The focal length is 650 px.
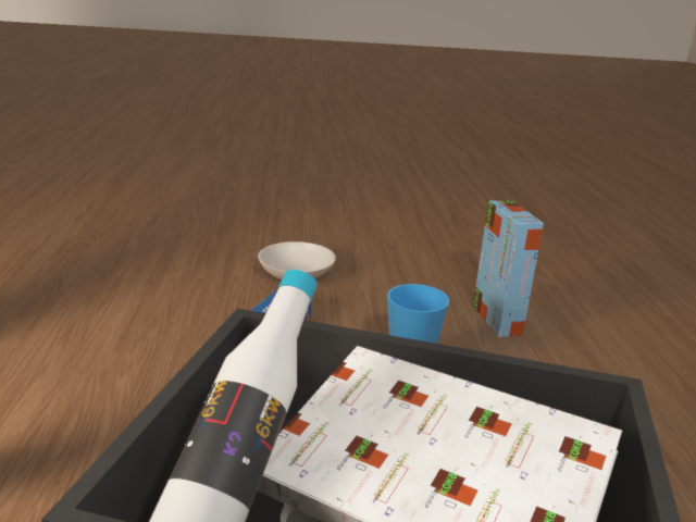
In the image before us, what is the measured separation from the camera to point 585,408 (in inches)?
23.78

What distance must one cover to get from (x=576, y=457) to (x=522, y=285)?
1.334ft

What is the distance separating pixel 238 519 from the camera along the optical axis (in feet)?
1.440

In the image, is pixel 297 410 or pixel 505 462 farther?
pixel 297 410

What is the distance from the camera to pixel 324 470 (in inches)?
19.22

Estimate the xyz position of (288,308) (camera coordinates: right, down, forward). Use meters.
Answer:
(-0.048, 0.039, 0.529)

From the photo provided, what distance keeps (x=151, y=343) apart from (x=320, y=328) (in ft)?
0.957

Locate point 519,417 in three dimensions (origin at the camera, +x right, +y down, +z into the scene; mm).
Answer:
(138, 126, 520)

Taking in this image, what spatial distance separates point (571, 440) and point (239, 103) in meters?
2.056

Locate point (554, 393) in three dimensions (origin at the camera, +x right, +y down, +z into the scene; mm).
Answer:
(194, 124, 606)

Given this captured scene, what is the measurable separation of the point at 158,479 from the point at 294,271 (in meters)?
0.201

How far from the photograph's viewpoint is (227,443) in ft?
1.474

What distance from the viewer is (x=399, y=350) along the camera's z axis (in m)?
0.632

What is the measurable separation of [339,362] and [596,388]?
0.807 feet

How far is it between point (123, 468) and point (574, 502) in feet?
1.054

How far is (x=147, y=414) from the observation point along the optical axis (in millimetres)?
511

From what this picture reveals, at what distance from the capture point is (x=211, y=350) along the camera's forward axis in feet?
1.971

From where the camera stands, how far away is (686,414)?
29.50 inches

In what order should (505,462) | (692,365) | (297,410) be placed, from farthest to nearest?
(692,365), (297,410), (505,462)

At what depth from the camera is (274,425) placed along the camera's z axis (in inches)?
18.73

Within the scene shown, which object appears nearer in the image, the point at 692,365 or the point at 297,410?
the point at 297,410

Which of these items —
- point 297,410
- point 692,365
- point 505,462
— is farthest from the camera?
point 692,365
